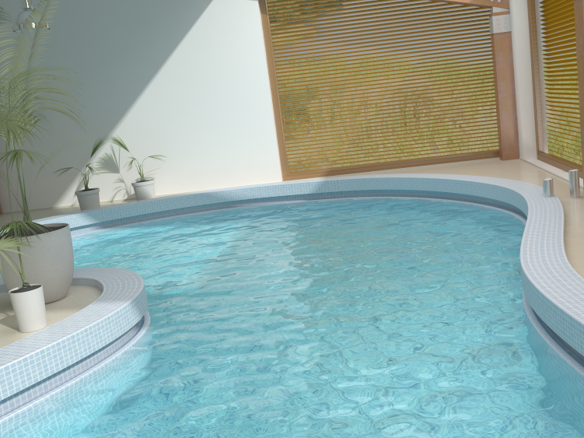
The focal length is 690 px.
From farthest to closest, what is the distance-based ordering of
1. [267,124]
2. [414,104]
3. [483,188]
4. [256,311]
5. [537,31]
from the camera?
[414,104]
[267,124]
[537,31]
[483,188]
[256,311]

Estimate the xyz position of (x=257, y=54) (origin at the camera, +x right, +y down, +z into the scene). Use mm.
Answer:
(-624, -2948, 12445)

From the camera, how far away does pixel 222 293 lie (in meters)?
6.81

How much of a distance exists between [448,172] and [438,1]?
3.30 meters

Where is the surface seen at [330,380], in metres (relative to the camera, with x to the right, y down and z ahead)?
(0.25, 1.04, 4.42)

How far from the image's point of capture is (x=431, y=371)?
14.2 ft

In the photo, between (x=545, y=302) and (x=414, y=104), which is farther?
(x=414, y=104)

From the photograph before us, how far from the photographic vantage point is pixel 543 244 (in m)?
5.71

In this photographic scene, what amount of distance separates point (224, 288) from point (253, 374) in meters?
2.37

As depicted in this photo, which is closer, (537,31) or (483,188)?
(483,188)

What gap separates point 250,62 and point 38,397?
8.73 metres

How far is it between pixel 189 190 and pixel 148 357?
26.1 feet

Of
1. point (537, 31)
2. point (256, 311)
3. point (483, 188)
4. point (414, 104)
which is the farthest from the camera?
point (414, 104)

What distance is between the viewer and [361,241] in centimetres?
828

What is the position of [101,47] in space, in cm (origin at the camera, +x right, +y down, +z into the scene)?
(-345, -312, 1273)

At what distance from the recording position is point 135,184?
12.5m

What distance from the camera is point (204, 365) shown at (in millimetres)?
4994

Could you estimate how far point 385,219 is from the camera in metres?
9.47

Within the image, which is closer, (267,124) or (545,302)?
(545,302)

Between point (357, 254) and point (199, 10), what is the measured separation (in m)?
6.69

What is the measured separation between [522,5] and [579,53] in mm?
4594

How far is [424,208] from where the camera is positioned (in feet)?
32.3

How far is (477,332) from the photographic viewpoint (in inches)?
192
